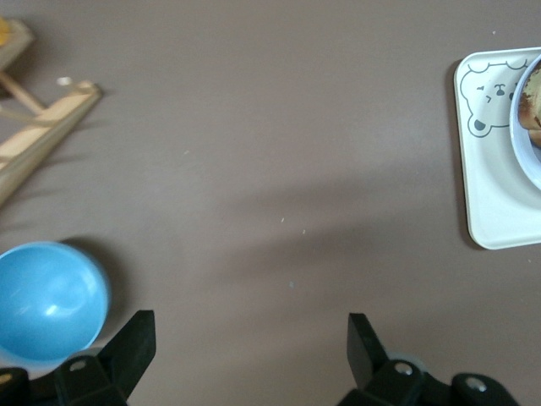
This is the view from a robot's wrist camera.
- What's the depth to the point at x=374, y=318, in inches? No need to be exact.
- approx. 17 inches
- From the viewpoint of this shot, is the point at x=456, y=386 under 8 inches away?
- yes
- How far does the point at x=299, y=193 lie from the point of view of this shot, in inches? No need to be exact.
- approx. 17 inches
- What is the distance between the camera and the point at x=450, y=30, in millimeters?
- approx. 443 millimeters
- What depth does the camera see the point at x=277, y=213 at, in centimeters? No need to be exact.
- approx. 43 centimeters
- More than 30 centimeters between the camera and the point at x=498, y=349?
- yes
